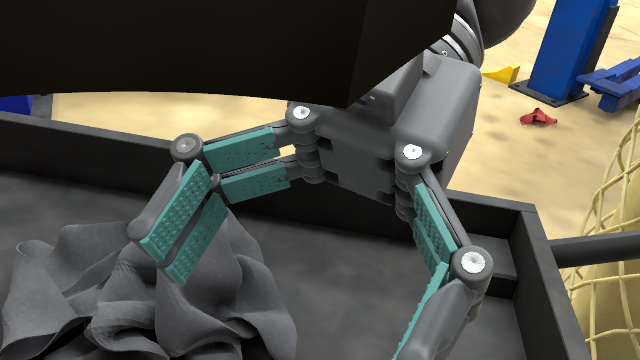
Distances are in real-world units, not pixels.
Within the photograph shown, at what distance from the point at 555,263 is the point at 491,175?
209.3cm

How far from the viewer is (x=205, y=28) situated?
25mm

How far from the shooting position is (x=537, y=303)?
20.92 inches

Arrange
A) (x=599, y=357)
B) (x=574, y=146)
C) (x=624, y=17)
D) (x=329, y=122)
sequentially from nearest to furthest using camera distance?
(x=329, y=122)
(x=599, y=357)
(x=574, y=146)
(x=624, y=17)

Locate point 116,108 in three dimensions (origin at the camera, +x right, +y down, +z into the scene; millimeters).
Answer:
(-955, -336, 2647)

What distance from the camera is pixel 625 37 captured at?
5081 mm

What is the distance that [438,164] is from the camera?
25.6cm

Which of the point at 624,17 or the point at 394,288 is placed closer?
the point at 394,288

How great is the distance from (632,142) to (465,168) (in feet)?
4.989

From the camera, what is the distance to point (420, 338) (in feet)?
0.667

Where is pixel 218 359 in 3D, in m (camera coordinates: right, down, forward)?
(-0.080, 0.141, 0.443)

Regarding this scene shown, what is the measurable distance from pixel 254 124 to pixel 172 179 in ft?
8.085

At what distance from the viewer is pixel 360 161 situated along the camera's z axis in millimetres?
264

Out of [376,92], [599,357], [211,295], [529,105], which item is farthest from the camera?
[529,105]

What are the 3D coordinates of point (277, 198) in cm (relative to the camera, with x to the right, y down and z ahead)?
(-5.0, 2.2, 65.8)

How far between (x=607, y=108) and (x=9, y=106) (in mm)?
3098

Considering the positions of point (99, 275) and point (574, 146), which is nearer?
point (99, 275)

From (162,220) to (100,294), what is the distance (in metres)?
0.267

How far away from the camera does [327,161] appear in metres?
0.280

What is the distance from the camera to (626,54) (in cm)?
460.2

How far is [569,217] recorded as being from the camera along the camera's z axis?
2.348 meters

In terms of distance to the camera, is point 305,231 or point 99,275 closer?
point 99,275

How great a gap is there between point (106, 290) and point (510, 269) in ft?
1.318
